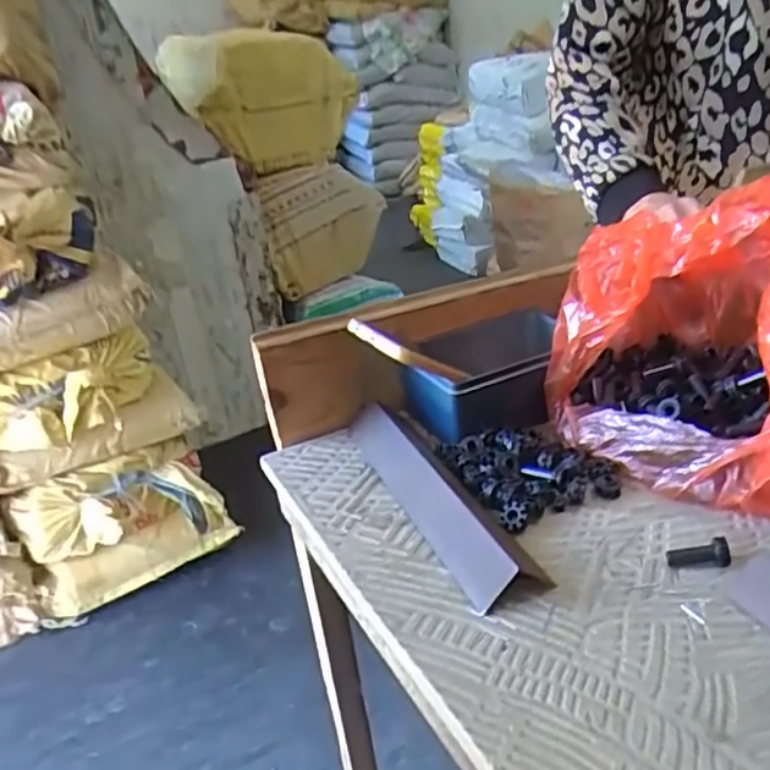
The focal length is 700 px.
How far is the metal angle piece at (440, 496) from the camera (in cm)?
49.4
